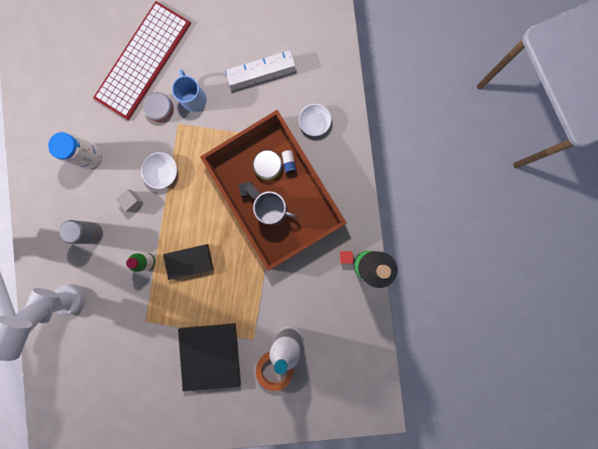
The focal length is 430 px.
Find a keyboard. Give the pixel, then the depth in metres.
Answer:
(142, 60), 1.320 metres

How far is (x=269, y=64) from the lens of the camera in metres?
1.272

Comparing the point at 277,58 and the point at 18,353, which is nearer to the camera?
the point at 18,353

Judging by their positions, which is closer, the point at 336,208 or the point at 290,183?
the point at 336,208

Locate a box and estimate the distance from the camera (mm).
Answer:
(209, 357), 1254 mm

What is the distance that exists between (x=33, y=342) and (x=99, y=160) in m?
0.587

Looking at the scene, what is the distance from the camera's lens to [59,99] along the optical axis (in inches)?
52.80

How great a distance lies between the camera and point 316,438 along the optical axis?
1253mm

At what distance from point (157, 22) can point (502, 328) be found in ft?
5.780

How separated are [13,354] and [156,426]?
526 millimetres

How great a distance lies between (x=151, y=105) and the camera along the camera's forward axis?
1290 mm

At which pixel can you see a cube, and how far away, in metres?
[129,200], 1.267 metres

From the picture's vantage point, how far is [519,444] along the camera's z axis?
1.814 m

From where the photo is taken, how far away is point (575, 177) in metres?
1.857

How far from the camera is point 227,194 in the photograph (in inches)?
49.26

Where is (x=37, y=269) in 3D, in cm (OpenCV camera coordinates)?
(-80.0, 13.6, 131.8)

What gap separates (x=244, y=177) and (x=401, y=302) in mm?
963

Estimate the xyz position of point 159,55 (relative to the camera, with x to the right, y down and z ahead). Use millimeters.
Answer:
(-426, -515, 1316)

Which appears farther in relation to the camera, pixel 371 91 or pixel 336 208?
pixel 371 91

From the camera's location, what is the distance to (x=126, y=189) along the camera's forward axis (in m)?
1.269
